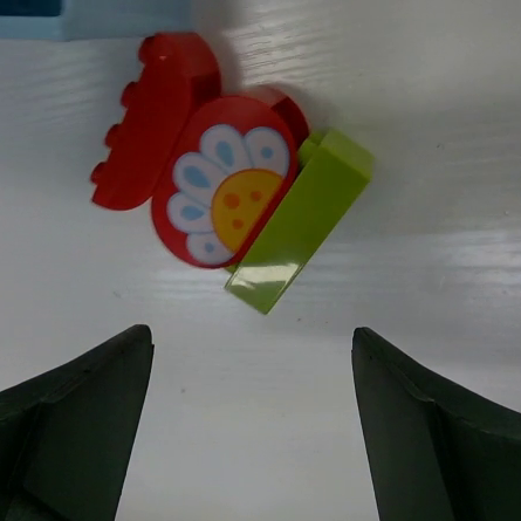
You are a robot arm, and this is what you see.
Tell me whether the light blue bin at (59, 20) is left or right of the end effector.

Measured against the claw, the light blue bin lies left.

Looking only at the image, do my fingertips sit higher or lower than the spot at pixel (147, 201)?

In the image, the fingertips appear lower than the spot at pixel (147, 201).

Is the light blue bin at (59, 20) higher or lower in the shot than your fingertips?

In the shot, the light blue bin at (59, 20) appears higher than the fingertips.

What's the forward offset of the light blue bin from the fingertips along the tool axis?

Only counting the approach direction, the light blue bin is forward of the fingertip plane by 2.1 cm.

